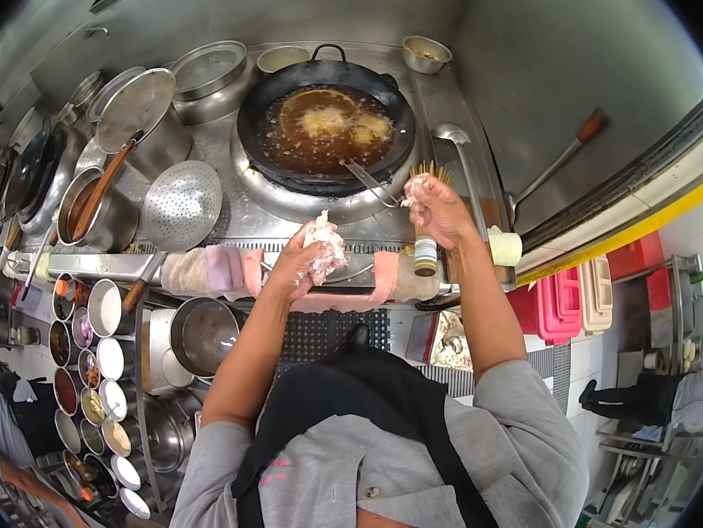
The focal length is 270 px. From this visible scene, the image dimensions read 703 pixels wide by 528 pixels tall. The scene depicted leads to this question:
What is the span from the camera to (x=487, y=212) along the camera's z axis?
2.197ft

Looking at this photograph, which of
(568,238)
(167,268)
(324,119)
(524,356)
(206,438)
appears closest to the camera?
(206,438)

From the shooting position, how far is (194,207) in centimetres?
65.3

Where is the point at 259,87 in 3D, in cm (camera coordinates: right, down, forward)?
(-25.0, -49.2, 60.8)

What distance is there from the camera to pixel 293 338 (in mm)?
1272

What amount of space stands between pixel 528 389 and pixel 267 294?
0.396m

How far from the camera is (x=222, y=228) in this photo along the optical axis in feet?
2.169

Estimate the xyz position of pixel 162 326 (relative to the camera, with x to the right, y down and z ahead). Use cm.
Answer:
(-90.2, 29.3, 104.6)

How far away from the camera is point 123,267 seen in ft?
1.749

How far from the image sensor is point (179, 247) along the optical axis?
599mm

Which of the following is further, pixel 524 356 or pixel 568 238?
pixel 568 238

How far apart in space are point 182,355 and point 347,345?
2.550ft

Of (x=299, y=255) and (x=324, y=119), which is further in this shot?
(x=324, y=119)

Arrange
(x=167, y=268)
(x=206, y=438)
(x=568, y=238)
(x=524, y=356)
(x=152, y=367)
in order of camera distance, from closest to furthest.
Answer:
(x=206, y=438), (x=524, y=356), (x=568, y=238), (x=167, y=268), (x=152, y=367)

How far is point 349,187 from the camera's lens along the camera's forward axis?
1.966 feet

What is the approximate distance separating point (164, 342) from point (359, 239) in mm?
1058

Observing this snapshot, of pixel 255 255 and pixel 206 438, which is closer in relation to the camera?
pixel 206 438

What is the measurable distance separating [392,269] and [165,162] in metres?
0.746

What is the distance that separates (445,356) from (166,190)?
1139 mm

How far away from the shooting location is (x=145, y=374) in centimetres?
107.8

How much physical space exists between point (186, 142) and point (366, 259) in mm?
675

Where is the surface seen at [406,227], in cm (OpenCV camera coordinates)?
(14.5, -9.6, 70.8)

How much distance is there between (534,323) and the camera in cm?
88.7
